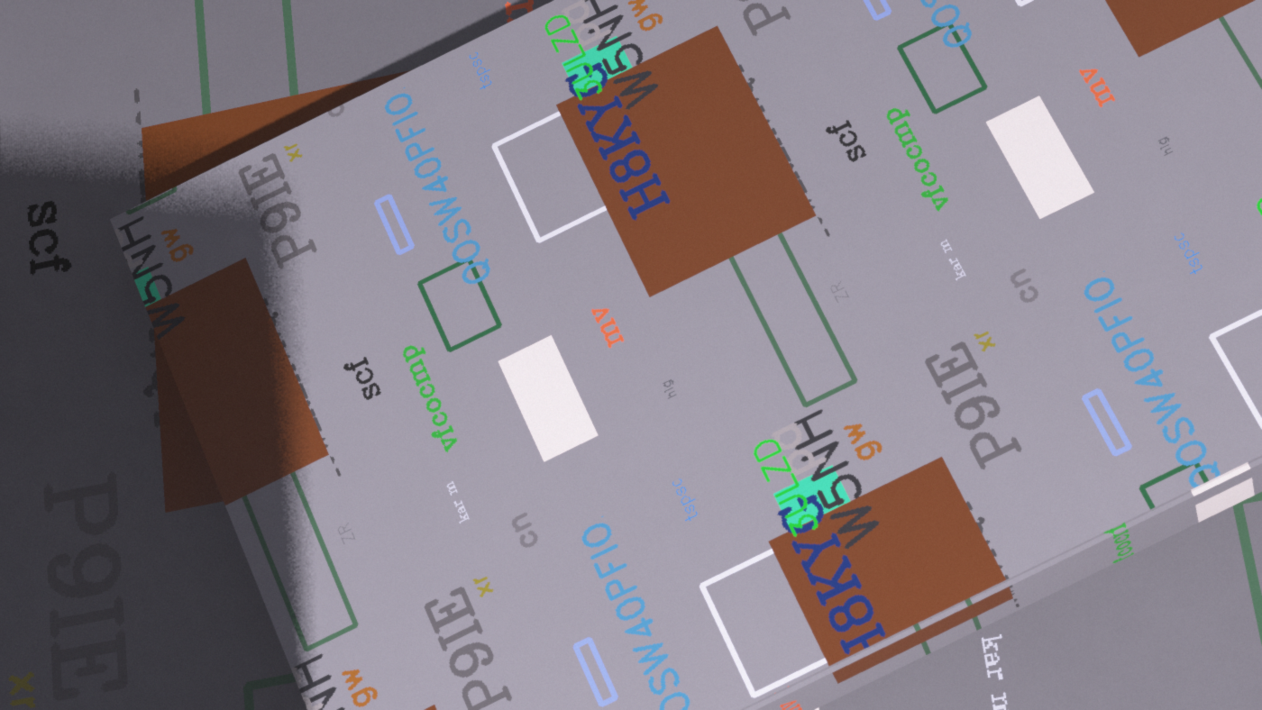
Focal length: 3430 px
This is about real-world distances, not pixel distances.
Query: How long would a straight line from pixel <809, 605> to pixel <1069, 444> be? A rough figure will do.
Result: 56 mm
Query: From the camera, how far is pixel <1069, 444>? A rough figure will do.
Result: 632 mm
Query: distance from camera to pixel <835, 86>? A rough figure will do.
Result: 672 mm
Query: Work out how far pixel <303, 278> is from the camera's viewpoint. A rough figure will do.
Result: 681 mm
Query: How far away does pixel <320, 229> sit from the point where this was shot? A rough figure will do.
Result: 684 mm
Query: I want to know how far pixel <991, 272> is from the camera. A rough figure will do.
Result: 649 mm
Query: I'd like the distance from the camera to pixel <809, 605>. A rough figure will do.
Result: 630 mm
